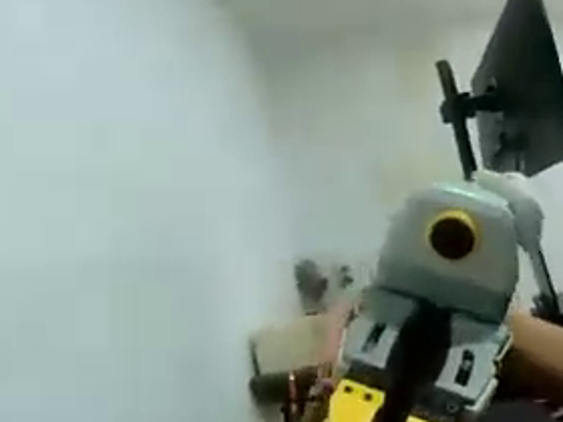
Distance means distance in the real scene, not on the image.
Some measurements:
The estimated distance from pixel (x=332, y=248) to pixel (x=105, y=314) is 177 centimetres.
The camera is separated from pixel (x=491, y=234) by 19 centimetres.
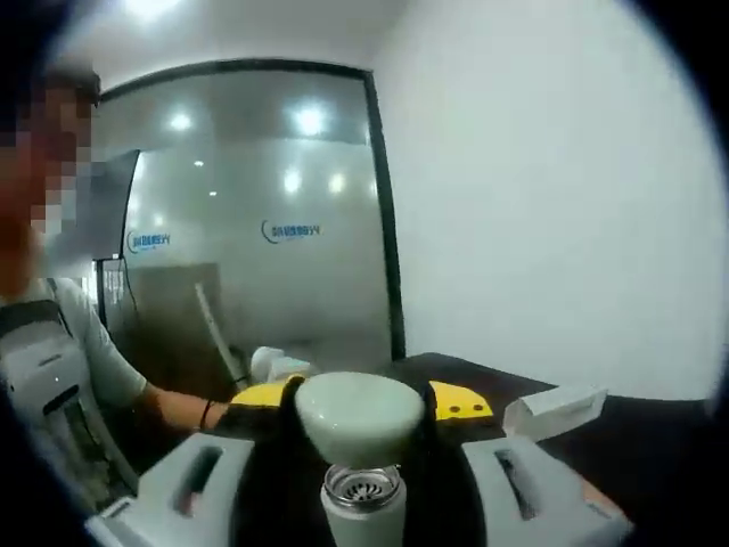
The estimated distance from pixel (x=321, y=411) to pixel (x=211, y=296) is 94 centimetres.
The camera is separated from pixel (x=387, y=298) by 109 centimetres.
